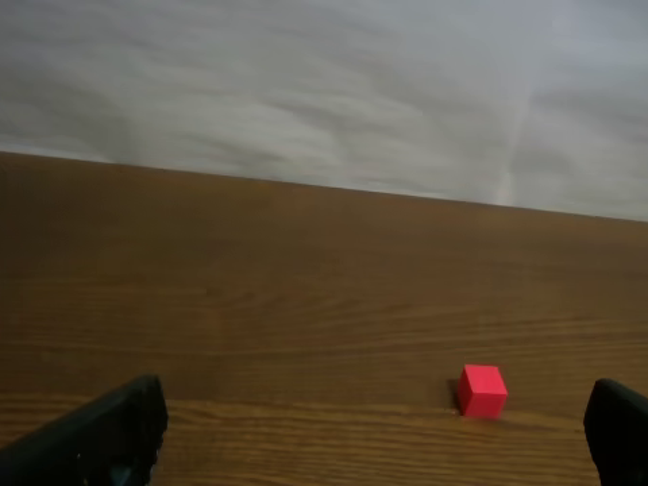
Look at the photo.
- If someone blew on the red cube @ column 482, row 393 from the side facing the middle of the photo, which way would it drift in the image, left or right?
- right
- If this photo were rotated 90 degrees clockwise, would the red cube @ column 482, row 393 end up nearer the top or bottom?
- bottom
